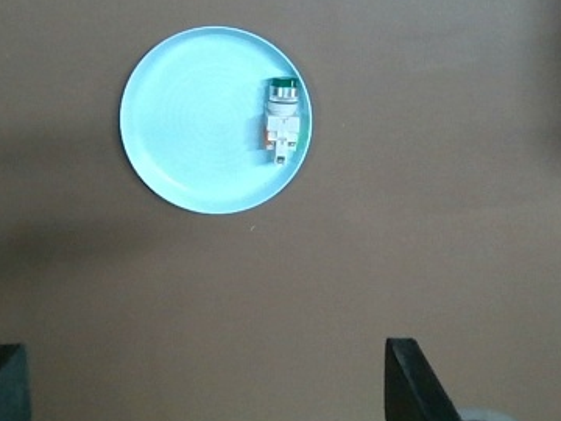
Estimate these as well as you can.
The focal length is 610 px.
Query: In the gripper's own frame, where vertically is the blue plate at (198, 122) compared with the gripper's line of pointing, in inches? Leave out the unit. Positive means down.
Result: -1.1
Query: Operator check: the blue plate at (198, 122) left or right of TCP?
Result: left
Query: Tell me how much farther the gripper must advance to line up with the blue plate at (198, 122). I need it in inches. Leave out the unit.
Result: 17.2
